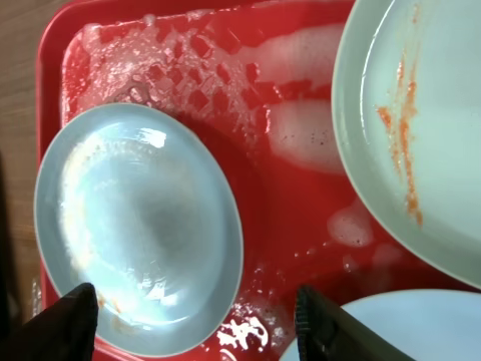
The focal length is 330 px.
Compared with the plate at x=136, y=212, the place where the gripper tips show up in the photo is lower.
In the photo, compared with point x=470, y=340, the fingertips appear higher.
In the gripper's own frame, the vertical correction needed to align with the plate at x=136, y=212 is 5.4 centimetres down.
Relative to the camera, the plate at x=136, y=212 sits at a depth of 24.7 centimetres.
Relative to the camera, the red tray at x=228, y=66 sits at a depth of 20.3 centimetres.
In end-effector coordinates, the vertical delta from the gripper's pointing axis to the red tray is 5.1 centimetres up.
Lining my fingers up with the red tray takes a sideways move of 2.0 centimetres to the right.
